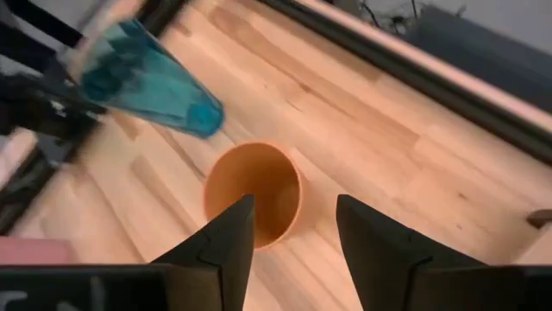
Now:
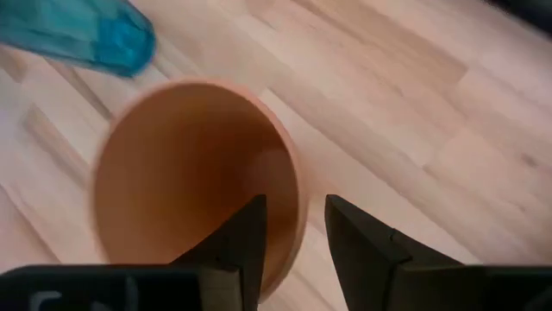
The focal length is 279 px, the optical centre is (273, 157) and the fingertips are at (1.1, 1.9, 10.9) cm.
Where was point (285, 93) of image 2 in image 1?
[306, 151]
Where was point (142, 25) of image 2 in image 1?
[218, 107]
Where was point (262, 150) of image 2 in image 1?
[287, 186]
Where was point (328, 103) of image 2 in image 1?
[334, 158]
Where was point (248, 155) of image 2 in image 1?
[281, 188]
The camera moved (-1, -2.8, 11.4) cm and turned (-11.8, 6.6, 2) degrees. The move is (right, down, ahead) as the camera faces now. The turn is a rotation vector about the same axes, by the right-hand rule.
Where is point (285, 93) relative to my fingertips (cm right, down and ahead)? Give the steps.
Match in image 1: (306, 151)
Lens distortion: small, but the point shifts too little to triangulate reliably
Depth: about 21.4 cm
Right of the camera = (x - centre x) * depth / focal length = (285 - 273) * 21.4 / 279 = 0.9 cm
Down from the camera = (y - centre y) * depth / focal length = (93 - 157) * 21.4 / 279 = -4.9 cm
Offset = (right, down, depth) - fingertips = (0.9, -4.9, 21.4) - (1.1, 1.9, 10.9) = (-0.2, -6.8, 10.5) cm
Is that point where the fingertips would close? no
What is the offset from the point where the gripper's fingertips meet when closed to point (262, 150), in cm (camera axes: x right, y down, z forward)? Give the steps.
Match in image 1: (287, 186)
Lens distortion: small
Corrected for the turn = (287, 186) rotated by (11.8, -6.6, -2) degrees = (255, 128)
Disparity in y = 128 - 150 = -22 px
Pixels from centre = 128 - 157 = -29 px
Depth = (focal length * move down - pixels from centre * move ahead) / disparity = (279 * (-2.8) - (-29) * 11.4) / (-22) = (-781.2 - (-330.6)) / (-22) = -450.6 / (-22) = 20.5 cm
Right of the camera = (x - centre x) * depth / focal length = (262 - 273) * 20.5 / 279 = -0.8 cm
Down from the camera = (y - centre y) * depth / focal length = (150 - 157) * 20.5 / 279 = -0.5 cm
Offset = (right, down, depth) - fingertips = (-0.8, -0.5, 20.5) - (1.1, 1.9, 10.9) = (-1.9, -2.4, 9.6) cm
Is that point where the fingertips would close? no
